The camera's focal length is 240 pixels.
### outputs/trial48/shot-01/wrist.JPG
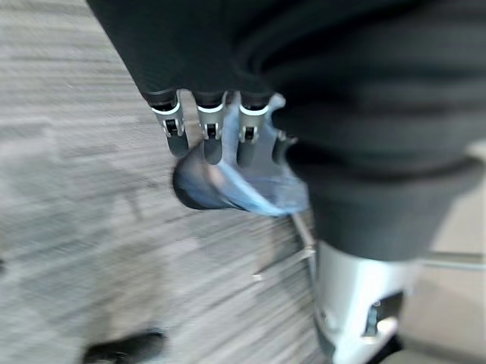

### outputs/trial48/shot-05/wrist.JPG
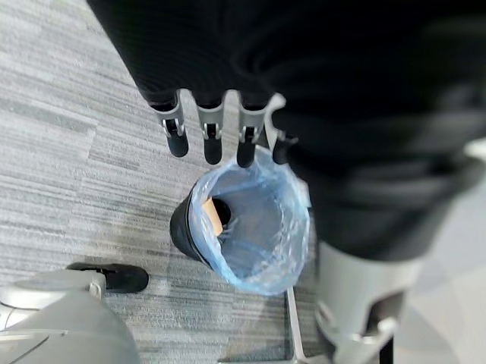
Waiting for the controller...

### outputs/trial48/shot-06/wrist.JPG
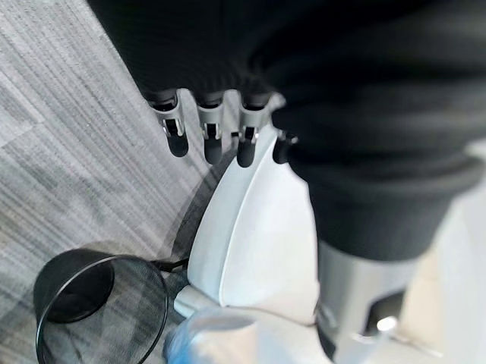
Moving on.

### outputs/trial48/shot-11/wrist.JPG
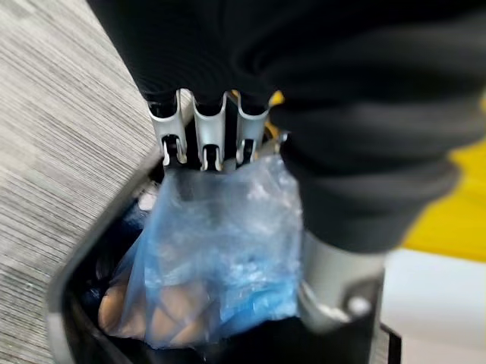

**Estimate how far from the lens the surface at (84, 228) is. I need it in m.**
0.472

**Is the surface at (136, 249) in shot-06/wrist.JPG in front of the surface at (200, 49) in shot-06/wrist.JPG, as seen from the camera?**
no

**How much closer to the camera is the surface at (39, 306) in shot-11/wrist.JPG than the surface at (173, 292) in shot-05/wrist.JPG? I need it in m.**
0.195

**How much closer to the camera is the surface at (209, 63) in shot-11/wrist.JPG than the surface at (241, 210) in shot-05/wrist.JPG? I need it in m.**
0.510

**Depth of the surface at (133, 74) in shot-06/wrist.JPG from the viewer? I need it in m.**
0.082

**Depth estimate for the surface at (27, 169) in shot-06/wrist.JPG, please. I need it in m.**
0.484

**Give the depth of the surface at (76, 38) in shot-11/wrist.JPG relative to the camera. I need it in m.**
0.539

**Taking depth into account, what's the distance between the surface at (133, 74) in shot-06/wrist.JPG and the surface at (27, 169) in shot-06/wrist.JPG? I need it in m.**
0.574

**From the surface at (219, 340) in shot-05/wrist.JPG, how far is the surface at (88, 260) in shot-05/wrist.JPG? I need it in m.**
0.387

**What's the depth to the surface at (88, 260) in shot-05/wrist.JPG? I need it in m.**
0.540

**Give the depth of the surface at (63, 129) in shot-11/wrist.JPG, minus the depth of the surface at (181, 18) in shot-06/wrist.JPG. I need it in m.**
0.434

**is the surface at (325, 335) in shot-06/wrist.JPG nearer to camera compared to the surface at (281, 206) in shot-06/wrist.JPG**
yes

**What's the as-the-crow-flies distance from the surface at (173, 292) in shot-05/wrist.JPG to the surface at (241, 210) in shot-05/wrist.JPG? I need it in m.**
0.277

